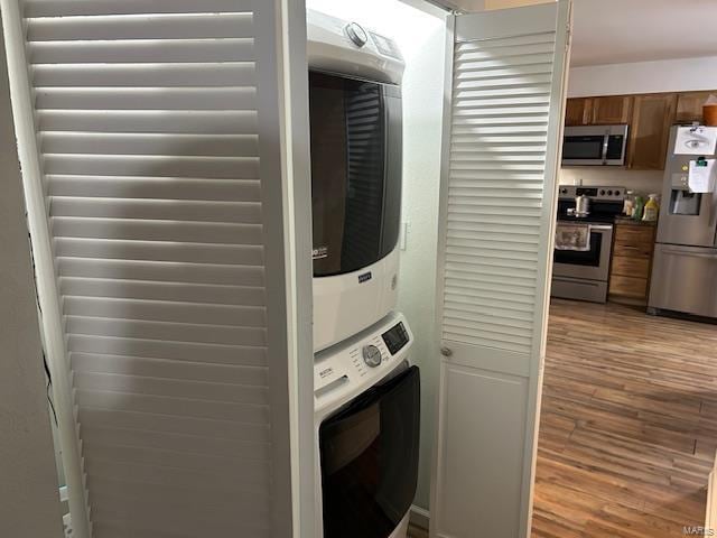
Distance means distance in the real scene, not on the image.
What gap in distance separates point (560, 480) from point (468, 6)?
7.01 ft

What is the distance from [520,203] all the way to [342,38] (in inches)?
29.8

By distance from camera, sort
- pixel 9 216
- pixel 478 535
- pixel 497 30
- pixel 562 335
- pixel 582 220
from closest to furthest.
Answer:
pixel 9 216, pixel 497 30, pixel 478 535, pixel 562 335, pixel 582 220

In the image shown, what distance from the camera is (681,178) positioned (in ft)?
15.7

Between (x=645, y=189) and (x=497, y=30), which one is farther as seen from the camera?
(x=645, y=189)

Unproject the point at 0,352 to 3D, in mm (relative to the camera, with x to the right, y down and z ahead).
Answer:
(-426, 99, 624)

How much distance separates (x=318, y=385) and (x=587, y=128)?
5223mm

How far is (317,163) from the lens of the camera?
1200 mm

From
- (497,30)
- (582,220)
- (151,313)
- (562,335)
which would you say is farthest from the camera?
(582,220)

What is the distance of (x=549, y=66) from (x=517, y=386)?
100cm

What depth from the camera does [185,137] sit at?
2.24 feet

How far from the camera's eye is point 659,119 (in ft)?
17.2

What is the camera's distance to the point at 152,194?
0.71 meters

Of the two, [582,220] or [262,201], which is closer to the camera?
[262,201]

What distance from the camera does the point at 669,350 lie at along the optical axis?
4246mm

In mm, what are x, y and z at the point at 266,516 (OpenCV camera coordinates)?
(-140, 373, 790)

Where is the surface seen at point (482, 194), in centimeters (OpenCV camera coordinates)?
(40, -24, 167)

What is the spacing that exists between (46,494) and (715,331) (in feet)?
17.9

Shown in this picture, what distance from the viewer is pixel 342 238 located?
1.30 meters

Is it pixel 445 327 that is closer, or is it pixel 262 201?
pixel 262 201

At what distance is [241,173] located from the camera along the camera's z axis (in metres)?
0.69

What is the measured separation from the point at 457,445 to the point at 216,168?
4.97ft

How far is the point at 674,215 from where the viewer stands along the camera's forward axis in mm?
4891
